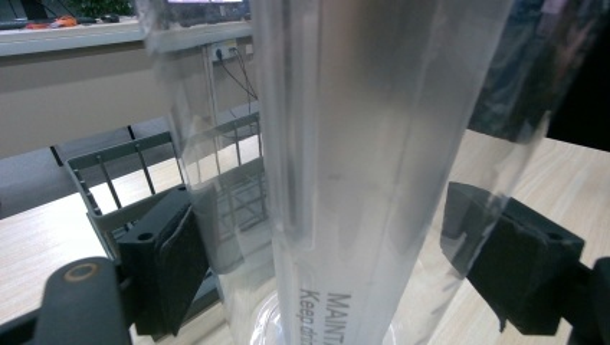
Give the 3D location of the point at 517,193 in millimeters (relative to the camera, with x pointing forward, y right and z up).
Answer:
(349, 239, -23)

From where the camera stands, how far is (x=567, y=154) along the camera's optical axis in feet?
1.367

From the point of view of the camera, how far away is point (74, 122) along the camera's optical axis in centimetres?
132.9

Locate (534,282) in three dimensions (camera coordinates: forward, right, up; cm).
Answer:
(6.6, 4.9, -2.3)

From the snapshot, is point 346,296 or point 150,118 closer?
point 346,296

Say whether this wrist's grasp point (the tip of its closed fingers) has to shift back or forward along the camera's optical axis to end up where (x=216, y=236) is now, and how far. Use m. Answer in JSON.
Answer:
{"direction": "back", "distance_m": 0.038}

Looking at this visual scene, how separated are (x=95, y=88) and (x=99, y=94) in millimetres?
28

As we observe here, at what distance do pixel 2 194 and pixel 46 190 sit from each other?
0.201m

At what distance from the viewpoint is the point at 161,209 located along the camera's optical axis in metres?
0.077

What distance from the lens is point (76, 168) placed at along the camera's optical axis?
22.3 centimetres

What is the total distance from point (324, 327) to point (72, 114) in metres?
1.610

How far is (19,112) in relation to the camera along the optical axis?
3.948 feet

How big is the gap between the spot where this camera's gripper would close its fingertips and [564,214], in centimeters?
33.0

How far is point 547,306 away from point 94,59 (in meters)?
1.616

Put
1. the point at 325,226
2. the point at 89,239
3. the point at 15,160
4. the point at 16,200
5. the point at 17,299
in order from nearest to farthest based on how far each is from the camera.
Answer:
the point at 325,226 < the point at 17,299 < the point at 89,239 < the point at 16,200 < the point at 15,160

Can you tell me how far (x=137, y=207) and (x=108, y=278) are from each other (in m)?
0.126

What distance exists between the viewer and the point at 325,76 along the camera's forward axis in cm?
4.6

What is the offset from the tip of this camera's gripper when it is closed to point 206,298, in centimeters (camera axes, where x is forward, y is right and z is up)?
(11.4, -8.2, -8.5)

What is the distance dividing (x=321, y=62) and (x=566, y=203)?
0.402 meters

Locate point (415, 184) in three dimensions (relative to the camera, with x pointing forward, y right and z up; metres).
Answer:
(0.056, 0.020, -0.002)

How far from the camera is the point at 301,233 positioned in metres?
0.064

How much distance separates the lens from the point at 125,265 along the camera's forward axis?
0.065m

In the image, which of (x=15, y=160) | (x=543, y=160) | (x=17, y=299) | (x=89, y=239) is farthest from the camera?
(x=15, y=160)

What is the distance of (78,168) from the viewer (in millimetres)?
225

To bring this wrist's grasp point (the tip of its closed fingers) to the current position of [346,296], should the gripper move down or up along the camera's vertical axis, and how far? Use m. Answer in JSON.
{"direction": "down", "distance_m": 0.021}

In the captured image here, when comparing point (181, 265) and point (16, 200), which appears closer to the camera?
point (181, 265)

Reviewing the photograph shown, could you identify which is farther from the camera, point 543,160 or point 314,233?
point 543,160
